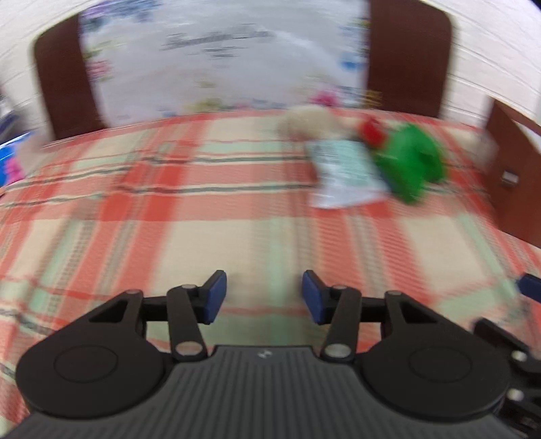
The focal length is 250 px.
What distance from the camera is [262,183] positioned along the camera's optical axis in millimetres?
234

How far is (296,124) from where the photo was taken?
0.893 feet

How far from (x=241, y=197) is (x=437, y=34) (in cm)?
46.1

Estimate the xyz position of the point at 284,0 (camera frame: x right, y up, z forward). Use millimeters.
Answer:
(33, 322, 271)

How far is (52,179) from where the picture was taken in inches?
10.36

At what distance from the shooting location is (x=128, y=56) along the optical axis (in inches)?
12.14

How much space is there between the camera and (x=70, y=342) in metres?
0.049

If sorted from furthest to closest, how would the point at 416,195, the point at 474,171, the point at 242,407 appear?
the point at 474,171 > the point at 416,195 > the point at 242,407

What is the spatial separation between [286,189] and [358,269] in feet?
0.323

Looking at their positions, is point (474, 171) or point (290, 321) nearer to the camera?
point (290, 321)

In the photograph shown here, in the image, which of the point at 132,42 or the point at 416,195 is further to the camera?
the point at 132,42

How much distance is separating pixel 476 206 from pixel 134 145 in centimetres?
44.0

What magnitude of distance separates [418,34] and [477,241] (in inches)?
14.37

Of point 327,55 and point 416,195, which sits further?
point 327,55

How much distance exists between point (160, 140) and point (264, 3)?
25.8 centimetres

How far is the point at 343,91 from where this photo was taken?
1.231 feet

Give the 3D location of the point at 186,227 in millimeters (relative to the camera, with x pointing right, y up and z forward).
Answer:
(-62, -9, 199)

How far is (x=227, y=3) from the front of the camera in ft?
0.888

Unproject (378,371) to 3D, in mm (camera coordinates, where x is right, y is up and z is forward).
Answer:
(29, -39, 49)

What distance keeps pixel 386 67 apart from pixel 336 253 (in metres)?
0.364

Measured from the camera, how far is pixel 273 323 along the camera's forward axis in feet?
0.459

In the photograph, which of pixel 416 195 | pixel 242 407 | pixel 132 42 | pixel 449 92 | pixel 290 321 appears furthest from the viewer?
pixel 449 92

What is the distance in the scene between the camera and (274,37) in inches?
12.35
